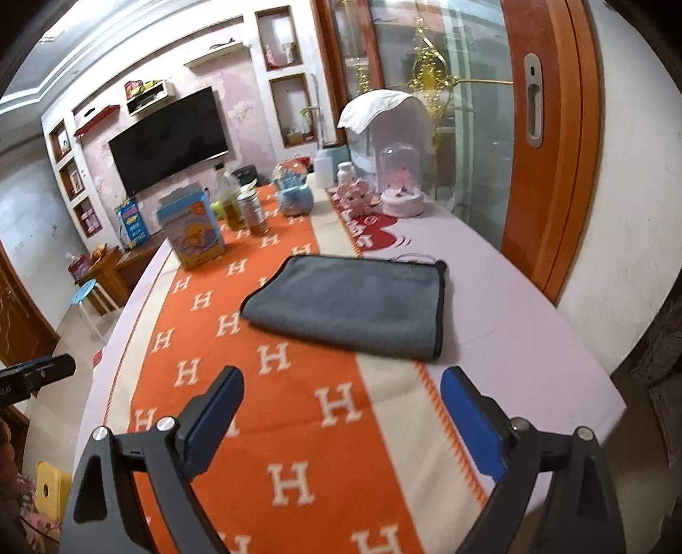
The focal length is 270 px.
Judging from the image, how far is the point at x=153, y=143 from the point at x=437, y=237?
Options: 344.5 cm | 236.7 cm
236.7 cm
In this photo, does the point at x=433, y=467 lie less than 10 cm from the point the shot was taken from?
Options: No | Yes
No
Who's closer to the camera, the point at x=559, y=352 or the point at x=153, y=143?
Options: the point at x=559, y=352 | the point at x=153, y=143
the point at x=559, y=352
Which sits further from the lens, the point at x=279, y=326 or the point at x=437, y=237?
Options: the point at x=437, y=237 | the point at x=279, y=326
the point at x=437, y=237
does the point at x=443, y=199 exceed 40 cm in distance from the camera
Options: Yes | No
Yes
